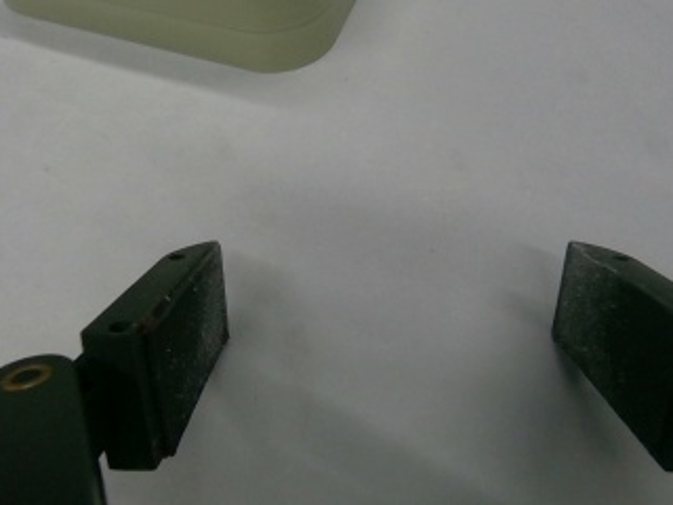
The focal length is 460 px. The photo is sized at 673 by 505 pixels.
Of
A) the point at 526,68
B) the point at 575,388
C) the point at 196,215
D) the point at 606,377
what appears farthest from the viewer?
the point at 526,68

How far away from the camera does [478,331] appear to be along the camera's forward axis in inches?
4.05

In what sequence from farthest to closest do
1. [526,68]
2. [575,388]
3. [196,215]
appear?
[526,68] → [196,215] → [575,388]

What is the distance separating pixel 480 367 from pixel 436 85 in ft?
0.280

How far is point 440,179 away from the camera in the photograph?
0.122 m

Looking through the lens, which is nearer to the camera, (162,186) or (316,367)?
(316,367)

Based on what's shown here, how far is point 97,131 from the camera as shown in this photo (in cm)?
13.3

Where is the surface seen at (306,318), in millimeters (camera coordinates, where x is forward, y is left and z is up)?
(106, 7, -15)

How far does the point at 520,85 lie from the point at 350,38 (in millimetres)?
56

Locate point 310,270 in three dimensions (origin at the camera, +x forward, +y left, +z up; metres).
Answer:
(0.111, 0.006, -0.004)

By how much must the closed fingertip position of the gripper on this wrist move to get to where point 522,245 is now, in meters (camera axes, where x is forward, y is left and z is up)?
(0.000, -0.034, 0.008)

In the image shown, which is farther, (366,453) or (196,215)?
(196,215)

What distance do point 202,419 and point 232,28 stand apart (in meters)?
0.105

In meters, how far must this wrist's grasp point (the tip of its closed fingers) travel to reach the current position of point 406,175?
0.030

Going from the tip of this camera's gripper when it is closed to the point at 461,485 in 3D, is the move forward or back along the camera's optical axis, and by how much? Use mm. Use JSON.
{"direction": "back", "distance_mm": 23}

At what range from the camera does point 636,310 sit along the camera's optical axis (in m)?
0.068

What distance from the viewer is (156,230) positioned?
0.118 m

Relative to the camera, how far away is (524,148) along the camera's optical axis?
126mm

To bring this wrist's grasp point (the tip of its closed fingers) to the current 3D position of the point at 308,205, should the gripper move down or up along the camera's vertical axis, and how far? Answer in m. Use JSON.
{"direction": "up", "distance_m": 0.019}

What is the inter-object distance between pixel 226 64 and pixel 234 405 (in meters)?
0.103

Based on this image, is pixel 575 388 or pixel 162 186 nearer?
pixel 575 388

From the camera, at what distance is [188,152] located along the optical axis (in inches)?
5.07

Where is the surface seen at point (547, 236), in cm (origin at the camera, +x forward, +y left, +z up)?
(11.3, -5.3, 0.4)

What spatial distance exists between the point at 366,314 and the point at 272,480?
40 millimetres

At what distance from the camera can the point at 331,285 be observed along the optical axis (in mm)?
109

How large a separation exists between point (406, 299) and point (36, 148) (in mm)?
112

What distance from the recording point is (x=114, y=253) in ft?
0.377
